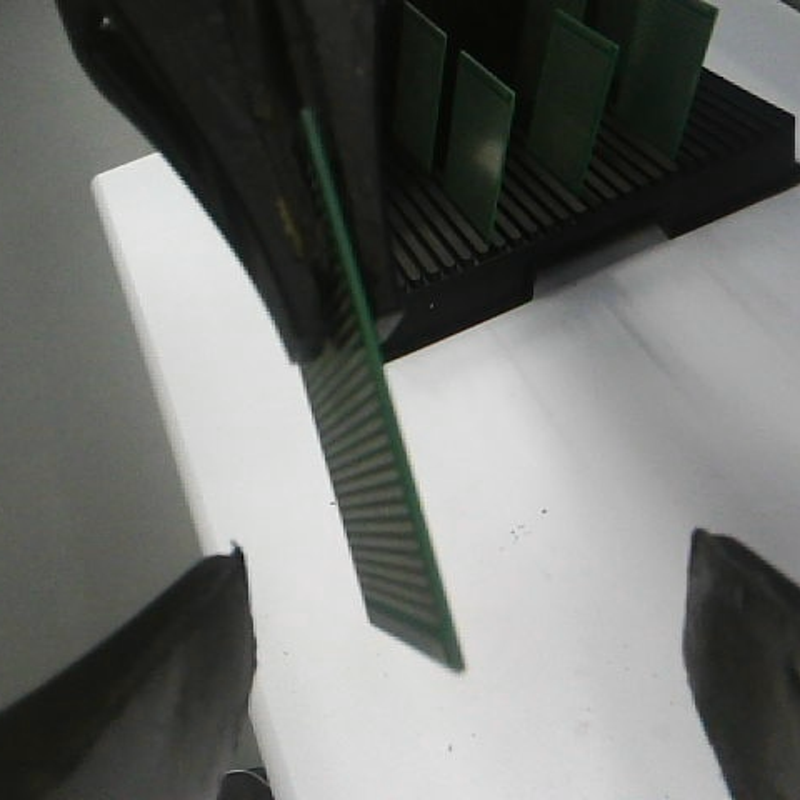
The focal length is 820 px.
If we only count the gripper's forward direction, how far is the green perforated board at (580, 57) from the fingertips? 351mm
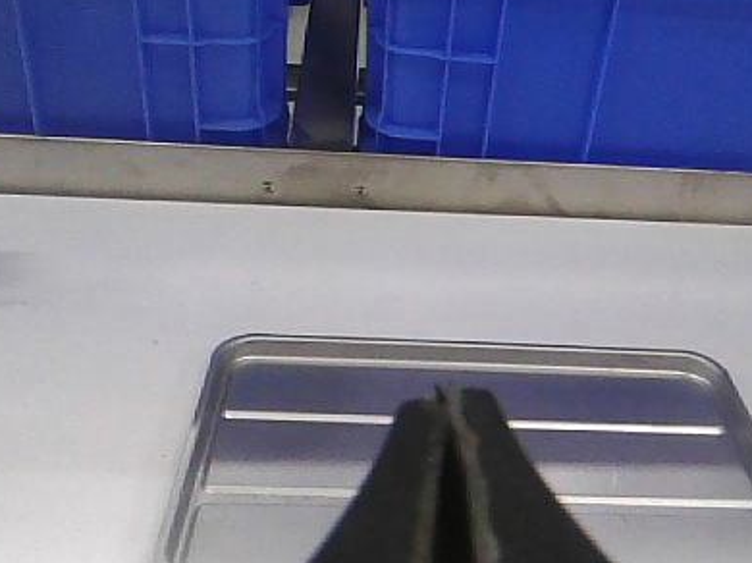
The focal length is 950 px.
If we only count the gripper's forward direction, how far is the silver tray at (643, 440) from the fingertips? 252mm
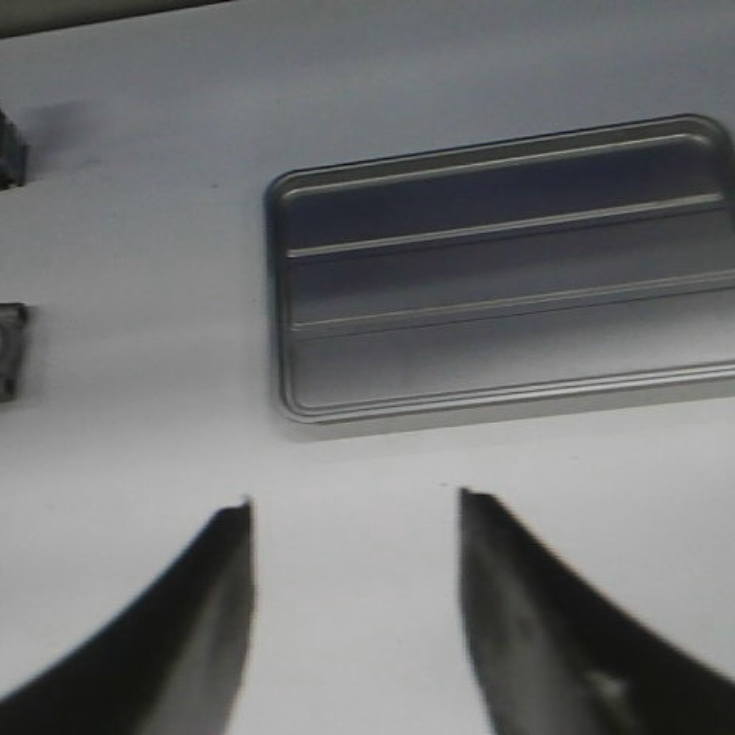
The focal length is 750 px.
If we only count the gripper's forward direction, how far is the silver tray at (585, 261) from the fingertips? 260mm
